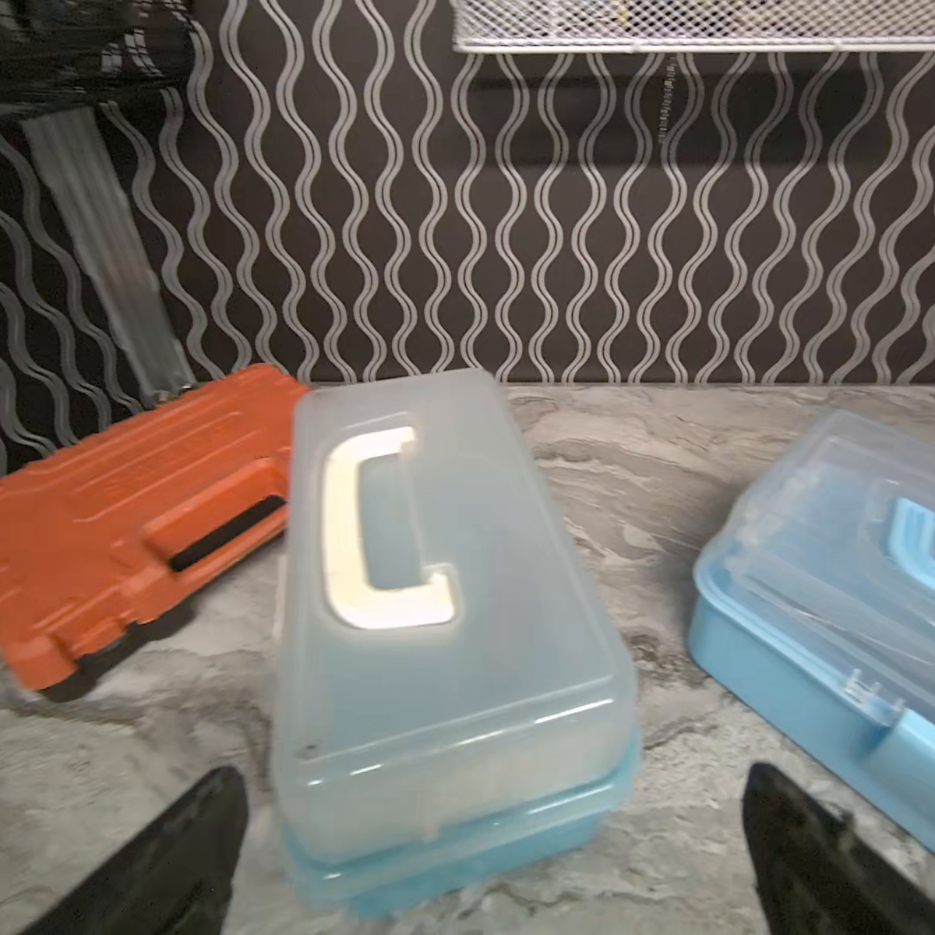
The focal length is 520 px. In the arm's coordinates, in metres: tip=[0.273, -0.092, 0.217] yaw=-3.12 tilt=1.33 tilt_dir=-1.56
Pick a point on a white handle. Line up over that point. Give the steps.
White handle: at (422, 605)
Spot straight below the gripper: below the picture
Error right in the picture ≈ -0.032 m
Error up in the picture ≈ 0.095 m
Picture right, in the arm's axes = (cos(yaw), sin(yaw)) = (cos(-3.12), sin(-3.12)) = (-1.000, -0.022)
Picture up, in the arm's axes = (-sin(yaw), cos(yaw)) = (0.022, -1.000)
Move = error right · picture right + error up · picture up = -0.032 · (-1.000, -0.022) + 0.095 · (0.022, -1.000) = (0.034, -0.094) m
Target = tip + move = (0.273, -0.092) + (0.034, -0.094) = (0.307, -0.186) m
Distance to move = √(0.034² + (-0.094)²) = 0.100 m
Already lined up (within 0.02 m)? 0.100 ≥ 0.02, so no
